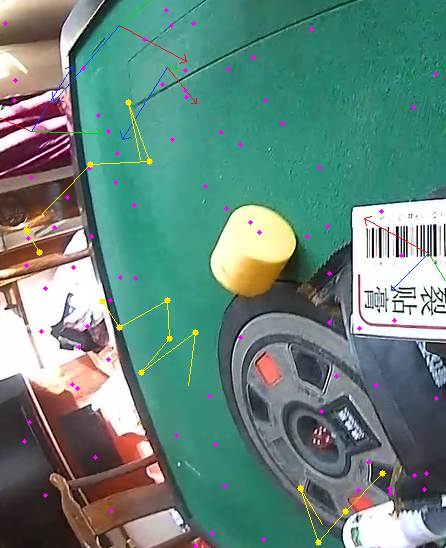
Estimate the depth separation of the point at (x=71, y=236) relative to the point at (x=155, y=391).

~58.3 in

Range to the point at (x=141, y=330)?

~20.8 in

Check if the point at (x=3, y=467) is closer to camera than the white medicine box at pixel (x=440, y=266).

no

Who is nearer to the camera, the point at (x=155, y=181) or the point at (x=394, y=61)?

the point at (x=394, y=61)

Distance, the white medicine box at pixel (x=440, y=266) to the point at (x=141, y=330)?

~18.6 in

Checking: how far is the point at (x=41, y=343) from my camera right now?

~83.1 in

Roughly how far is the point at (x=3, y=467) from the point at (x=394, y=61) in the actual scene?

~94.4 in

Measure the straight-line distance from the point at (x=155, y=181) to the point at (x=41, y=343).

~79.6 in

